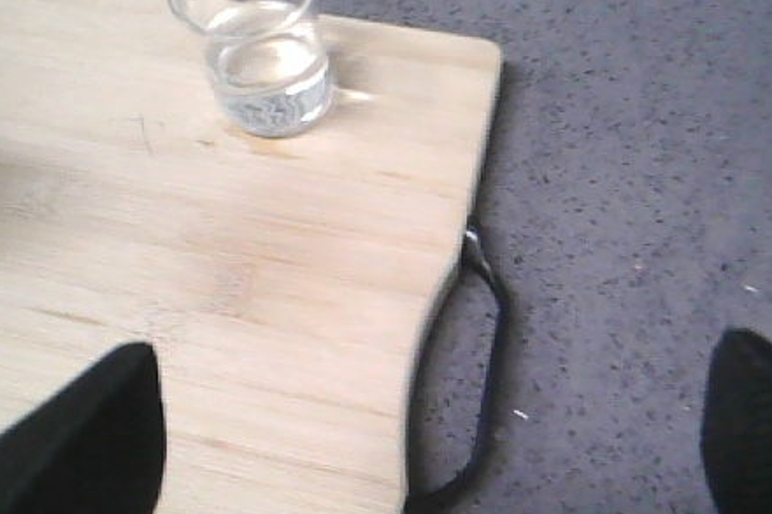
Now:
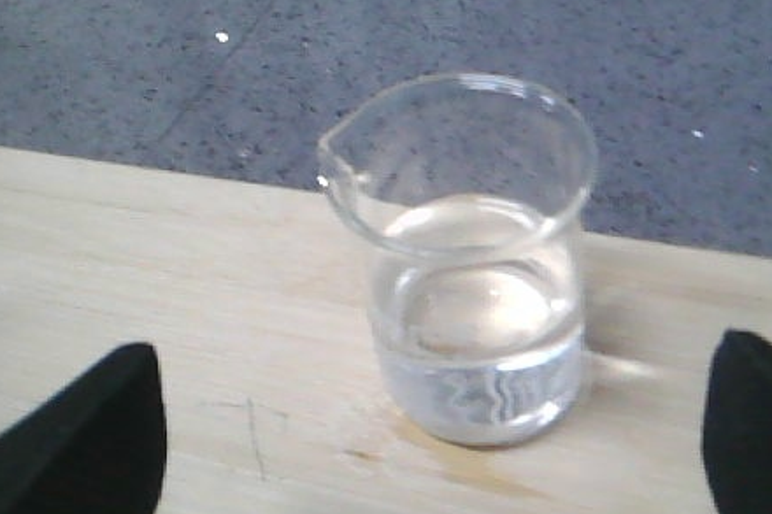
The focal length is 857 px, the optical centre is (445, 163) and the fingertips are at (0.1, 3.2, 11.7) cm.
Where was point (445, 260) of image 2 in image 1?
[246, 39]
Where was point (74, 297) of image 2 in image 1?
[22, 59]
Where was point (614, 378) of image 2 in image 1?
[349, 101]
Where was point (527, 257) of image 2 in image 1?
[289, 32]
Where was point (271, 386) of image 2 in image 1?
[153, 109]
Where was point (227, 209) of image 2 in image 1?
[116, 2]
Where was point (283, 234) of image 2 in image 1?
[155, 18]
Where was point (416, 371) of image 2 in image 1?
[235, 98]
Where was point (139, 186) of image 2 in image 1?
out of view
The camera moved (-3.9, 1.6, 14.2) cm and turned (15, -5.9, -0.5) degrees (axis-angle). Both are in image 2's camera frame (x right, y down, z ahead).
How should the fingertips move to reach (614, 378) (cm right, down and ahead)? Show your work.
In image 1: (349, 101)
Lens distortion: small
Without the rotation = (349, 101) rotated by (-15, 5.9, 0.5) degrees = (437, 327)
Disparity in x = 437 − 614 = -177 px
Pixels from centre = 437 − 445 = -8 px
Depth = (focal length × move right − pixels from centre × move ahead) / disparity = (857 × (-3.9) − (-8) × 14.2) / (-177) = (-3342.3 − (-113.6)) / (-177) = -3228.7 / (-177) = 18.2 cm
Right of the camera = (x − centre x) × depth / focal length = (614 − 445) × 18.2 / 857 = 3.6 cm
Down from the camera = (y − centre y) × depth / focal length = (378 − 163) × 18.2 / 857 = 4.6 cm
From the fingertips = (right, down, depth) − fingertips = (3.6, 4.6, 18.2) − (0.1, 3.2, 11.7) = (3.5, 1.4, 6.5) cm
Would the fingertips close on that exact spot? no
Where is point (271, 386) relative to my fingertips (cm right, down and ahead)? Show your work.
In image 1: (153, 109)
Lens distortion: small
Without the rotation = (153, 109) rotated by (-15, 5.9, 0.5) degrees = (244, 332)
Disparity in y = 332 − 386 = -54 px
Pixels from centre = 332 − 163 = 169 px
Depth = (focal length × move down − pixels from centre × move ahead) / disparity = (857 × 1.6 − 169 × 14.2) / (-54) = (1371.2 − 2399.8) / (-54) = -1028.6 / (-54) = 19.0 cm
Right of the camera = (x − centre x) × depth / focal length = (271 − 445) × 19.0 / 857 = -3.9 cm
Down from the camera = (y − centre y) × depth / focal length = (386 − 163) × 19.0 / 857 = 4.9 cm
From the fingertips = (right, down, depth) − fingertips = (-3.9, 4.9, 19.0) − (0.1, 3.2, 11.7) = (-4.0, 1.7, 7.3) cm
Would the fingertips close on that exact spot? no
